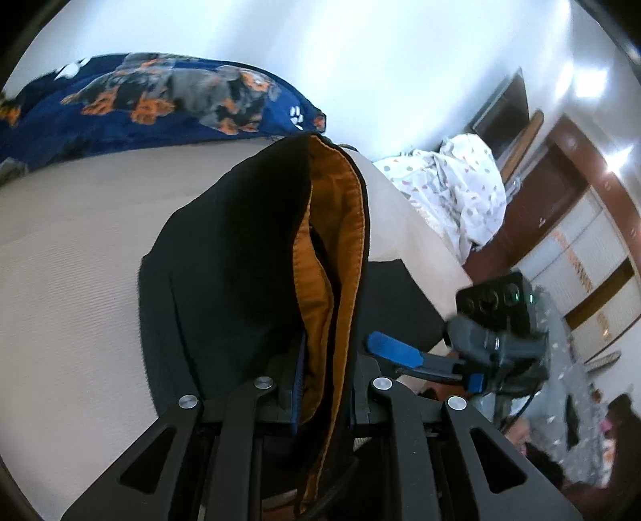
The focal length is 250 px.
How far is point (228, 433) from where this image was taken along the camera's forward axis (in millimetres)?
53

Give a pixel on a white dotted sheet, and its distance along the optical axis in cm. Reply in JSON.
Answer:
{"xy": [453, 188], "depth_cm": 92.5}

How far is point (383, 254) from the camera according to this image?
1.460ft

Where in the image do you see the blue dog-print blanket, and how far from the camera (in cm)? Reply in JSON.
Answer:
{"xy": [160, 96], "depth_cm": 27.5}

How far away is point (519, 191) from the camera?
2428 millimetres

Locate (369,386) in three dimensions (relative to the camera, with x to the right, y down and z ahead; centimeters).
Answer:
(1.6, 4.0, 7.8)

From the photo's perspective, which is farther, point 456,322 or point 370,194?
point 370,194

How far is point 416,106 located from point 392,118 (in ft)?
0.469

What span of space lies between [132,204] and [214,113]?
236 millimetres

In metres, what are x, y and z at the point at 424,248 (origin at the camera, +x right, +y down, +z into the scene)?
(0.246, -0.055, 0.554)

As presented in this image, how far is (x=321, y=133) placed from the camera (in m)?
0.702

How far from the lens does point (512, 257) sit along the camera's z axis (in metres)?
2.654

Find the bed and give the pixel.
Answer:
(72, 249)

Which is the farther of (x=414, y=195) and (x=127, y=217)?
(x=414, y=195)

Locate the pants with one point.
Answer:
(240, 261)

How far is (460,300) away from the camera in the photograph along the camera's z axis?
23.6 centimetres

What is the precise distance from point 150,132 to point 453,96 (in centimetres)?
122.0

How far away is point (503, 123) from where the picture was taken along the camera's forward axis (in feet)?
3.443

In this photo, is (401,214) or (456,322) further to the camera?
(401,214)

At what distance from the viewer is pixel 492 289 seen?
200mm

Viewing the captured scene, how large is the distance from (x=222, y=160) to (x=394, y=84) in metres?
0.701
